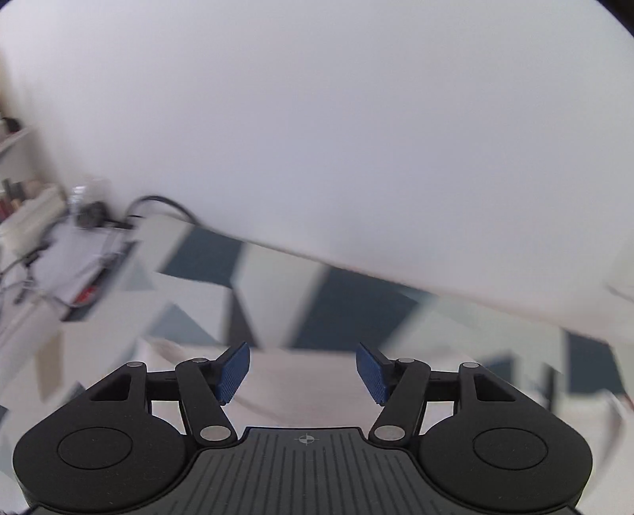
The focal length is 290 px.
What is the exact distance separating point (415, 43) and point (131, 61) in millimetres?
306

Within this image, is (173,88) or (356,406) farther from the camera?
(173,88)

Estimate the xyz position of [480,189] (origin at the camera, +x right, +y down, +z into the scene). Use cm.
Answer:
(13.8, -6.6, 19.3)

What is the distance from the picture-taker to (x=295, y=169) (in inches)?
10.38

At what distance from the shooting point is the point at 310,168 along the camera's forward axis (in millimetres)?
256

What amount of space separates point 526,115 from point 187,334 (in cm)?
33.0

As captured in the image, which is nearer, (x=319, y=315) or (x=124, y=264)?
(x=319, y=315)

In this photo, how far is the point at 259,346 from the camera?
0.24m

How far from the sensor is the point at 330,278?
28.4cm

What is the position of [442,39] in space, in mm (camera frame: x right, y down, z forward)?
(92, -155, 131)

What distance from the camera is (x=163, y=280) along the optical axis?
1.029 feet

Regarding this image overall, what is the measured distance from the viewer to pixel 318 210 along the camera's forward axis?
0.28 meters

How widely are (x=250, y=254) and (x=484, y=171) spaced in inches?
9.53

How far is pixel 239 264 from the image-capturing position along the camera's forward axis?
310mm

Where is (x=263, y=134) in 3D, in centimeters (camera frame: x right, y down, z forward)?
(-3.6, -13.0, 25.0)

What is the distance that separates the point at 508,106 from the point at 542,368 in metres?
0.21

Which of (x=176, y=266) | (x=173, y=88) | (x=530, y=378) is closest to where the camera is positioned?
(x=530, y=378)

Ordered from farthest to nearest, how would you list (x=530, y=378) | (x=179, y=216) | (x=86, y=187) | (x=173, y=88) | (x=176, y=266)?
(x=86, y=187) → (x=179, y=216) → (x=176, y=266) → (x=173, y=88) → (x=530, y=378)

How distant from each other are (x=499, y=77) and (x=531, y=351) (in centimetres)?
22.4

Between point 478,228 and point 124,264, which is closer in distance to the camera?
point 478,228

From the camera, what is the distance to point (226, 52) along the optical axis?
200 mm

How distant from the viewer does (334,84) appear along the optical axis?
7.53 inches

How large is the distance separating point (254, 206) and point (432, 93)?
8.50 inches
